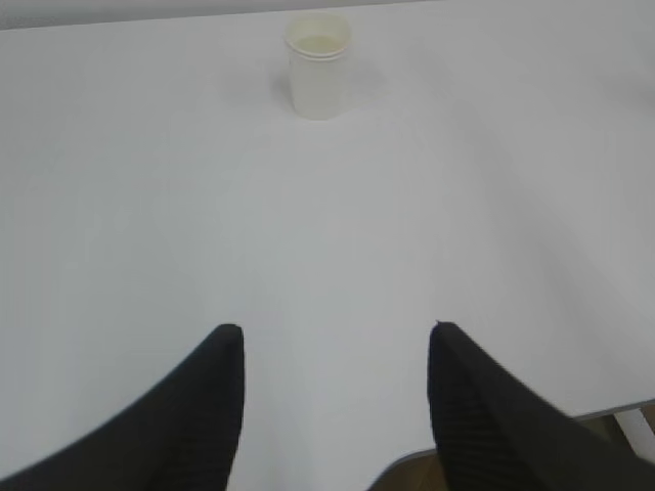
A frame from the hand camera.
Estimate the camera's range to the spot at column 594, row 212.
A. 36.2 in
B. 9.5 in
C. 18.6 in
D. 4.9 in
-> C. 18.6 in
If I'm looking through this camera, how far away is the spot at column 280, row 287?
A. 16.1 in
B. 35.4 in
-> A. 16.1 in
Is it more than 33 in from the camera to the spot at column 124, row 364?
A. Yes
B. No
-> B. No
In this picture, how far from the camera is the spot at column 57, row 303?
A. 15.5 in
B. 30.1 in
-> A. 15.5 in
